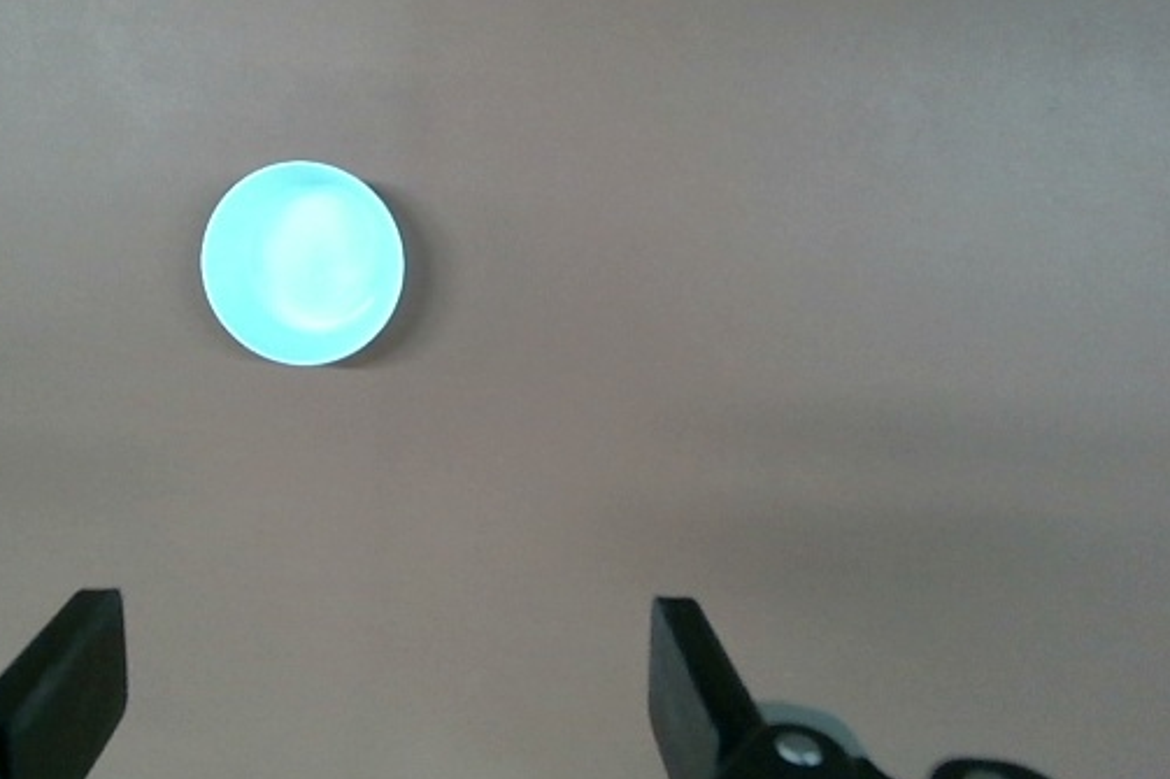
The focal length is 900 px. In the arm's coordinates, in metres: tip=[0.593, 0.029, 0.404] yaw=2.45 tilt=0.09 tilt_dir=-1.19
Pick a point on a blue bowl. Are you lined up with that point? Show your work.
Blue bowl: at (301, 245)
Going straight down, the gripper lands at: (480, 336)
Gap right in the image ≈ -0.110 m
Gap up in the image ≈ 0.058 m
Image right, in the arm's axes = (cos(yaw), sin(yaw)) = (cos(2.45), sin(2.45)) = (-0.770, 0.638)
Image up, in the arm's axes = (-sin(yaw), cos(yaw)) = (-0.638, -0.770)
Move = gap right · image right + gap up · image up = -0.110 · (-0.770, 0.638) + 0.058 · (-0.638, -0.770) = (0.048, -0.115) m
Target = tip + move = (0.593, 0.029) + (0.048, -0.115) = (0.641, -0.086) m
Length of the move = √(0.048² + (-0.115)²) = 0.125 m
Lined up (within 0.02 m)? 0.125 ≥ 0.02, so no
